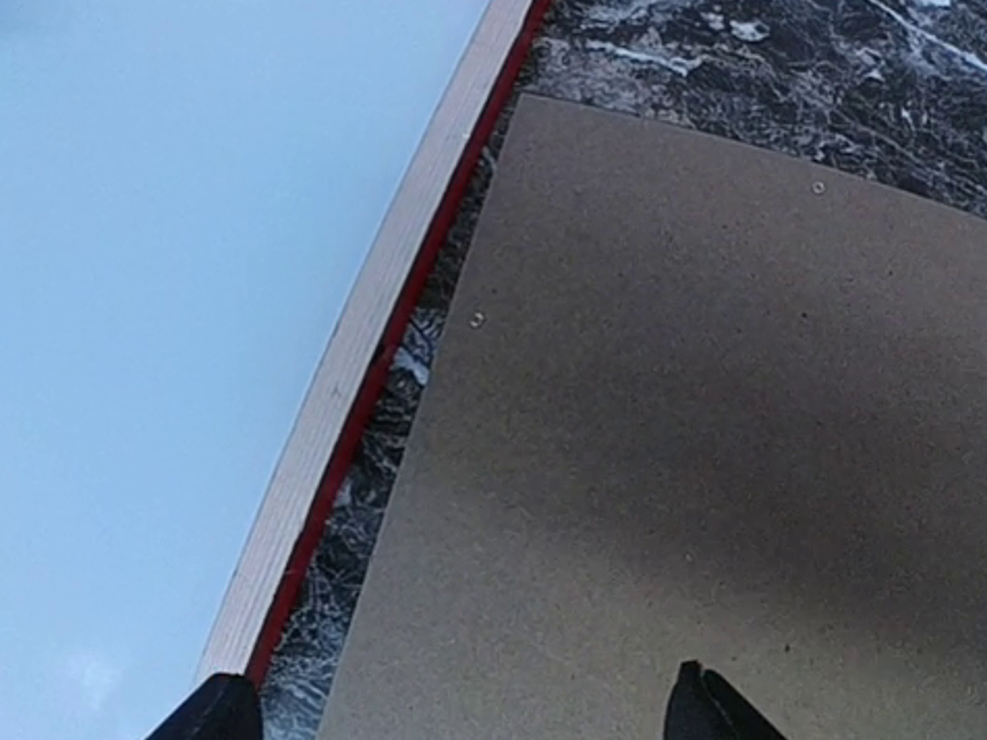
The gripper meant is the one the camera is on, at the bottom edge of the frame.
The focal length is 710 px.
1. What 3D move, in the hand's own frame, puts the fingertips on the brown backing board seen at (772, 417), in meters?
right 0.099 metres, then down 0.023 metres, then forward 0.121 metres
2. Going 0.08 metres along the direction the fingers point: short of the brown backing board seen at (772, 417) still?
yes
